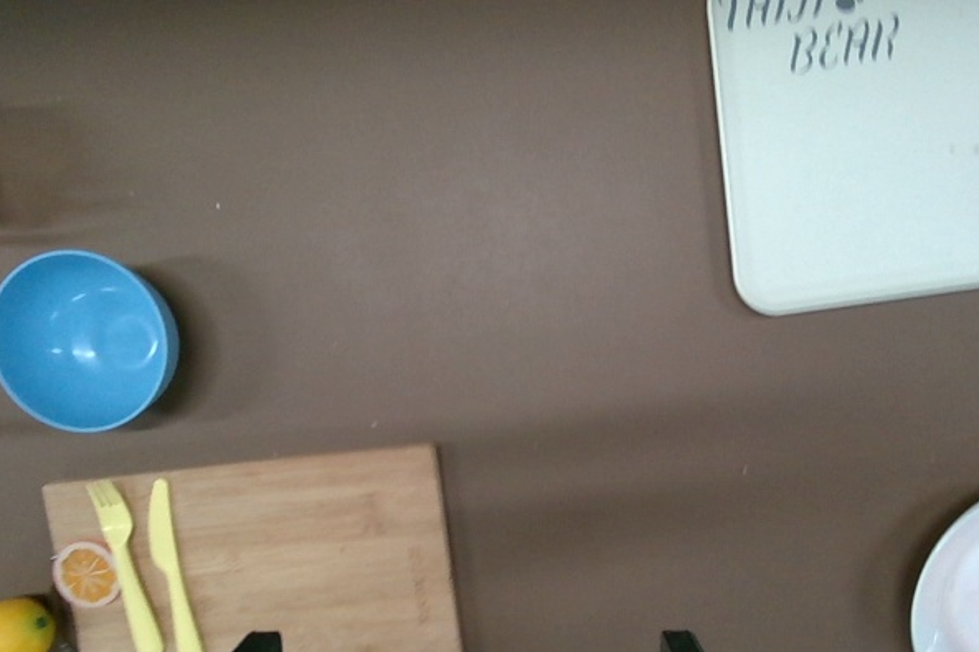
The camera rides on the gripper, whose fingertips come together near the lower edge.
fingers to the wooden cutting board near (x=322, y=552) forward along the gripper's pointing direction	358 mm.
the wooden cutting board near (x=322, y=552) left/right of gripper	Left.
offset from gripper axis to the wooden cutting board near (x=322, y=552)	Left by 149 mm / down by 93 mm.
